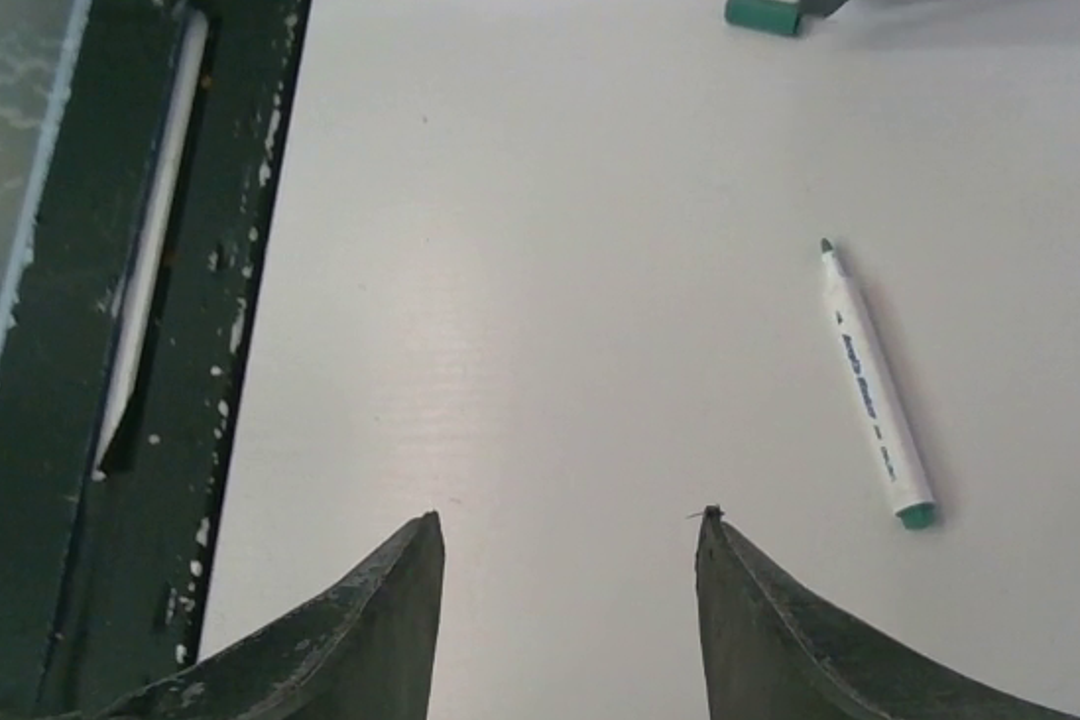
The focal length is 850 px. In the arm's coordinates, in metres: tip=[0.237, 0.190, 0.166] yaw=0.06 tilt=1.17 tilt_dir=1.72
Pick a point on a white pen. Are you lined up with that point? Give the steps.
White pen: at (844, 303)
Where the gripper would land if lowered vertically: (655, 609)
Offset right in the image: about 0.072 m
Offset up in the image: about 0.108 m
Image right, in the arm's axes = (cos(yaw), sin(yaw)) = (cos(0.06), sin(0.06)) = (0.998, 0.060)
Image up, in the arm's axes = (-sin(yaw), cos(yaw)) = (-0.060, 0.998)
Move = offset right * image right + offset up * image up = 0.072 * (0.998, 0.060) + 0.108 * (-0.060, 0.998) = (0.065, 0.112) m
New position = tip + move = (0.237, 0.190) + (0.065, 0.112) = (0.302, 0.302) m
Distance to move = sqrt(0.065^2 + 0.112^2) = 0.129 m
Lined up (within 0.02 m)? 0.129 >= 0.02, so no
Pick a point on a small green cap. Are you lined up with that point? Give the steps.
Small green cap: at (764, 14)
Where the gripper would land if lowered vertically: (655, 609)
Offset right in the image: about 0.050 m
Offset up in the image: about 0.238 m
Image right, in the arm's axes = (cos(yaw), sin(yaw)) = (cos(0.06), sin(0.06)) = (0.998, 0.060)
Image up, in the arm's axes = (-sin(yaw), cos(yaw)) = (-0.060, 0.998)
Move = offset right * image right + offset up * image up = 0.050 * (0.998, 0.060) + 0.238 * (-0.060, 0.998) = (0.036, 0.241) m
New position = tip + move = (0.237, 0.190) + (0.036, 0.241) = (0.273, 0.431) m
Distance to move = sqrt(0.036^2 + 0.241^2) = 0.244 m
Lined up (within 0.02 m)? 0.244 >= 0.02, so no
